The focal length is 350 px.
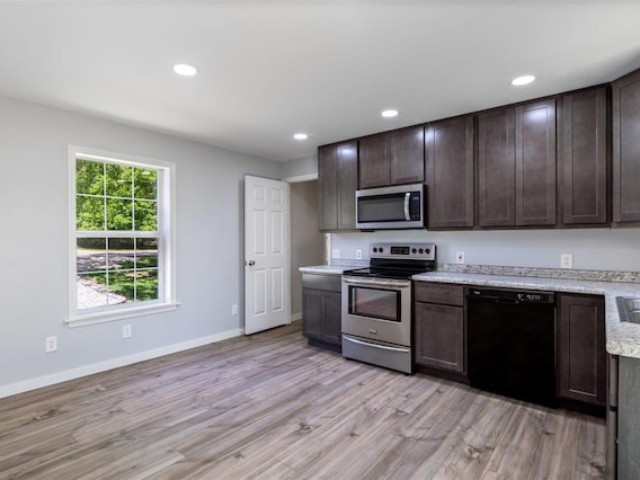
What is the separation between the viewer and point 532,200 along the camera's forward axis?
288 centimetres

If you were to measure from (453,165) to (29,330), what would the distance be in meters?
4.00

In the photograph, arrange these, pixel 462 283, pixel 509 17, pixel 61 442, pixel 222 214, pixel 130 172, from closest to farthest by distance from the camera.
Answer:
pixel 509 17 < pixel 61 442 < pixel 462 283 < pixel 130 172 < pixel 222 214

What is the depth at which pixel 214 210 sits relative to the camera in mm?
4271

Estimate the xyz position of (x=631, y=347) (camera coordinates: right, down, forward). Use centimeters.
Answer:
(99, 34, 111)

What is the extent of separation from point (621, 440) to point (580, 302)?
1519 mm

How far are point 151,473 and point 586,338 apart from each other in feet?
9.40

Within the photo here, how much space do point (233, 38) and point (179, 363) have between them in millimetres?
3013

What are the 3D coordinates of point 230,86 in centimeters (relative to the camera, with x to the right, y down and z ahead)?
(-68, -116, 259)

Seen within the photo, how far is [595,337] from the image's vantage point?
2.38m

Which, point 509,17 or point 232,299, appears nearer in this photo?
point 509,17

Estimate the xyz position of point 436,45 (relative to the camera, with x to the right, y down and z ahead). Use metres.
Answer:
(0.70, -1.17, 2.09)

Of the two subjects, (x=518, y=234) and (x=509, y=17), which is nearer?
(x=509, y=17)

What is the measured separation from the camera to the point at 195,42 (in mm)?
2019

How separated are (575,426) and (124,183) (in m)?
4.35

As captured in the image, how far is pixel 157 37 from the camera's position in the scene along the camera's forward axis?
1.97 meters

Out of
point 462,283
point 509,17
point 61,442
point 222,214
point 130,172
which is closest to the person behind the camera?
point 509,17

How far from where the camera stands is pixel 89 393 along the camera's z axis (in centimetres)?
281

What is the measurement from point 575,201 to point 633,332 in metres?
1.78

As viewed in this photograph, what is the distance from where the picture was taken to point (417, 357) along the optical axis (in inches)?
126

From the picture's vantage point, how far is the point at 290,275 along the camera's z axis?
16.8 feet

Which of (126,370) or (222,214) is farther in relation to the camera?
(222,214)

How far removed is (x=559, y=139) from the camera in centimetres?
276
